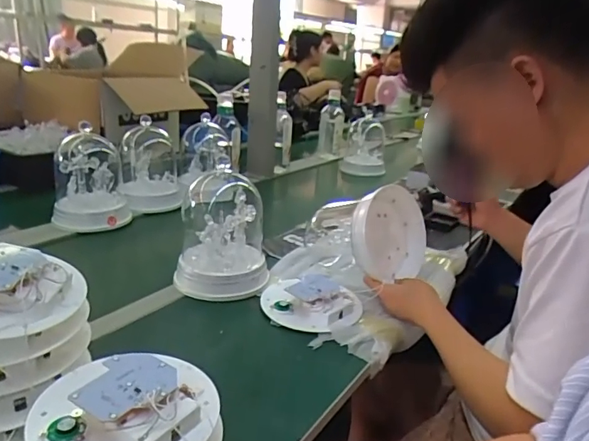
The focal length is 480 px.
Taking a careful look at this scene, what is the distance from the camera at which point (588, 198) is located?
423 mm

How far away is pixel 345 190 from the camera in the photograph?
153.3 centimetres

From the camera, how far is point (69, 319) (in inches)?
17.93

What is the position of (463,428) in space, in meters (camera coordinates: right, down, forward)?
(0.232, 0.287, 0.654)

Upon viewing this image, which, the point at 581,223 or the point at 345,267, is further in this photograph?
the point at 345,267

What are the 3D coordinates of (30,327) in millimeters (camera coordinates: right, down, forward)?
(-234, 95, 424)

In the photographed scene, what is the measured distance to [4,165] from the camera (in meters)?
1.082

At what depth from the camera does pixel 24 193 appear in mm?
1119

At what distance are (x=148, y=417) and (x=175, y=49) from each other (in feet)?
4.182

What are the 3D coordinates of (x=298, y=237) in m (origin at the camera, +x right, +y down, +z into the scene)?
(0.008, 0.035, 0.966)

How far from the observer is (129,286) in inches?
40.95

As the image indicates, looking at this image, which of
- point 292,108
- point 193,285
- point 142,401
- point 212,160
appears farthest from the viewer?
point 292,108

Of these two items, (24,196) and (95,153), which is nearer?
(95,153)

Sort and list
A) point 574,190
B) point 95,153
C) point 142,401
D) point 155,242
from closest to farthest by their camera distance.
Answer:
point 142,401
point 574,190
point 95,153
point 155,242

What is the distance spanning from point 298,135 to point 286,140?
476mm

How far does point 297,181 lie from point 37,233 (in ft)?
2.596

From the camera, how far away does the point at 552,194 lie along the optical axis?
0.588m

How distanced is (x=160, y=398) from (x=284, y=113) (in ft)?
3.492

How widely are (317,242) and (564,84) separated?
1.472 ft

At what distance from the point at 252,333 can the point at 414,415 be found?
0.419 meters

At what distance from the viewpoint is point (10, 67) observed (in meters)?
1.407

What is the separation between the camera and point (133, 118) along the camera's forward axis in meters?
1.311
